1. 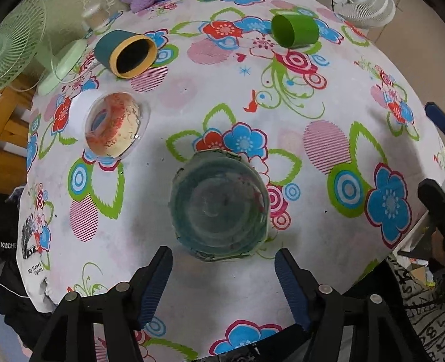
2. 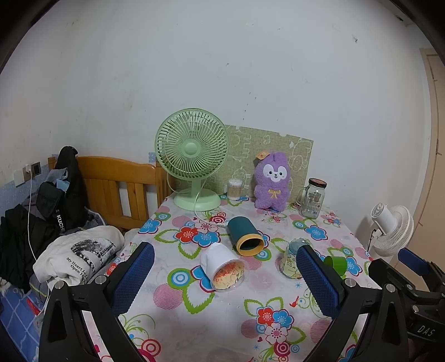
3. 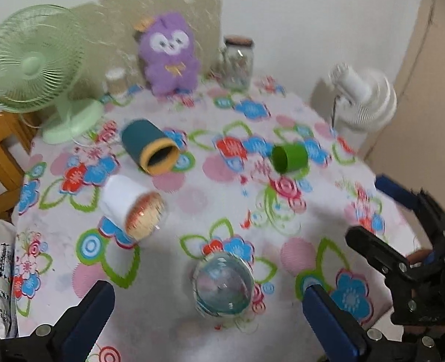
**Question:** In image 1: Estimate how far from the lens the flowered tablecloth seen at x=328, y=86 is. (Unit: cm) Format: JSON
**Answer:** {"answer_cm": 18.7}

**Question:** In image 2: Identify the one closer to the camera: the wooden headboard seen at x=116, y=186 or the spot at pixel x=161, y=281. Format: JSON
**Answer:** {"answer": "spot at pixel x=161, y=281"}

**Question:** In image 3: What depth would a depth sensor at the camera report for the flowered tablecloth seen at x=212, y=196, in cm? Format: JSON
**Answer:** {"answer_cm": 34.6}

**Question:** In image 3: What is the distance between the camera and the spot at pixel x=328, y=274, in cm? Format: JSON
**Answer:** {"answer_cm": 27.7}

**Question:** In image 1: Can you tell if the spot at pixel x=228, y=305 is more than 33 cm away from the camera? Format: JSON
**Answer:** {"answer": false}

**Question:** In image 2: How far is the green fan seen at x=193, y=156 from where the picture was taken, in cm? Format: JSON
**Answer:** {"answer_cm": 46.0}

